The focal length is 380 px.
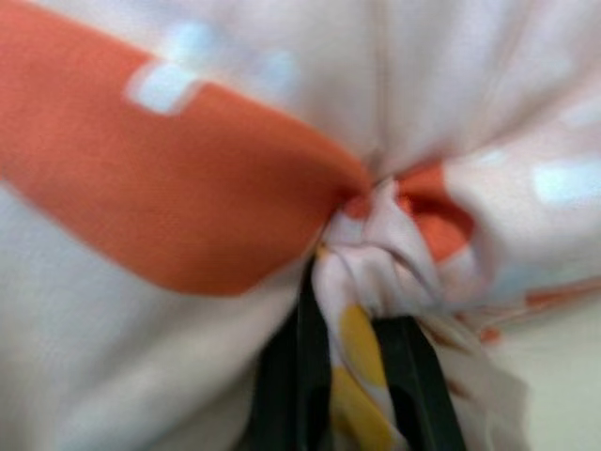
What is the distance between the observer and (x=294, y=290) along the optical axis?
72 millimetres

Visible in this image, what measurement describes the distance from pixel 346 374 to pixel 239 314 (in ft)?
0.070

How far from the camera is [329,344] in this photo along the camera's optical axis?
0.067 metres

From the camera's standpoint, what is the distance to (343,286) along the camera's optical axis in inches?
2.63

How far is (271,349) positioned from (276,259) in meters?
0.016

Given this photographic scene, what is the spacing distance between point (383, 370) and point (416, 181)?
34 millimetres

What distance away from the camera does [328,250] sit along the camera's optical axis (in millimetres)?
70

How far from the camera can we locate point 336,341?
0.217 feet

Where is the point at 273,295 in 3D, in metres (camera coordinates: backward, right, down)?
(-0.070, -0.005, 0.014)

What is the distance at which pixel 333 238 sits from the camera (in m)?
0.071

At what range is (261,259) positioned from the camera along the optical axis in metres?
0.067

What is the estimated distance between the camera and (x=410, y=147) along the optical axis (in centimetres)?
7.1

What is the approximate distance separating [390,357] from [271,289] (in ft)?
0.078

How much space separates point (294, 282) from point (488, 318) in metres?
0.050

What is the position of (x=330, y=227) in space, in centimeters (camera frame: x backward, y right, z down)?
(-7.1, 0.5, 0.1)

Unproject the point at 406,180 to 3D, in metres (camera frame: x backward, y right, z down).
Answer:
(-0.072, 0.020, -0.008)

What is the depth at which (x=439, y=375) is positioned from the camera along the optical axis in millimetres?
65
